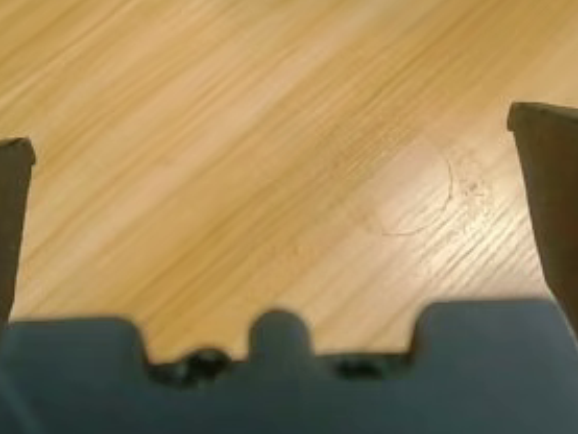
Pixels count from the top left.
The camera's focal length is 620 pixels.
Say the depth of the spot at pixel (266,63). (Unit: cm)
31.8 cm
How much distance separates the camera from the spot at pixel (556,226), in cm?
10.7 cm
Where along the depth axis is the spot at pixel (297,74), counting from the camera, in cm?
31.8 cm
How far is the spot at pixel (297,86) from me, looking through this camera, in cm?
31.7 cm
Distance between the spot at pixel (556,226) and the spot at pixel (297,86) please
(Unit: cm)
22.5 cm
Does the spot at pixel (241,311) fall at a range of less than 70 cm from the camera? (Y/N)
Y
